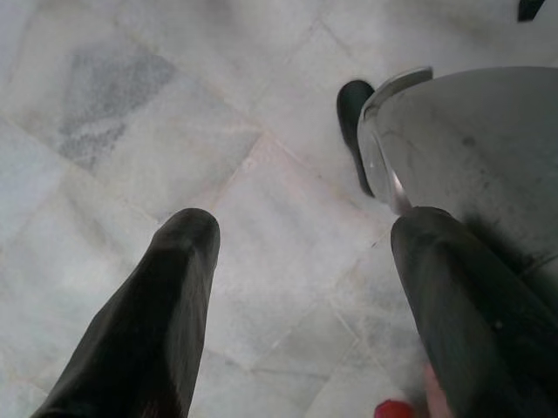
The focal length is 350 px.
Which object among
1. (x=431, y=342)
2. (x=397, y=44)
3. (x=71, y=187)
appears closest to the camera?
(x=431, y=342)

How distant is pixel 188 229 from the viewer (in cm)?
8.7

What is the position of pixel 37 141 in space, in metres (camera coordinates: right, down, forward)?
(-0.427, -0.123, 0.607)

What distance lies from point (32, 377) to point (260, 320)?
1.674 ft

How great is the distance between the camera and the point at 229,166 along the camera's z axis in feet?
1.944

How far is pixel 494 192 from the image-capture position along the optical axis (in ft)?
0.302

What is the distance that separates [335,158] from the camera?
580 millimetres

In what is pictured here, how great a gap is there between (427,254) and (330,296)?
56.4 cm

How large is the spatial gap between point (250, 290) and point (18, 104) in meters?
0.523

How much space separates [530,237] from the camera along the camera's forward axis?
0.080 meters

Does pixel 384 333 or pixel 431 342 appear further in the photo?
pixel 384 333

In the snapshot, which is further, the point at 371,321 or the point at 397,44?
the point at 371,321

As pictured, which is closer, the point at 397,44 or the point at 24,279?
the point at 397,44

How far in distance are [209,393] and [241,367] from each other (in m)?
0.088

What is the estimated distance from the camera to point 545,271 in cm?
7.5

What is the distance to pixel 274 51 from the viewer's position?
0.557m

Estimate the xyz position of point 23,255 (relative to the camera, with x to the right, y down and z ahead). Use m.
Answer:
(-0.486, 0.083, 0.652)

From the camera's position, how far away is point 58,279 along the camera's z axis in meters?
0.654

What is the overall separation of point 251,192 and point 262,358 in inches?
12.26

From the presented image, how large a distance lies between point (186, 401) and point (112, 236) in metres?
0.622

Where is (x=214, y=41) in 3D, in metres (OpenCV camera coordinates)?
(-0.107, -0.274, 0.558)

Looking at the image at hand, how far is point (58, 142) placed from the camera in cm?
60.3

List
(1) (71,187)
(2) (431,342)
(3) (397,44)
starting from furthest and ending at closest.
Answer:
(1) (71,187) → (3) (397,44) → (2) (431,342)
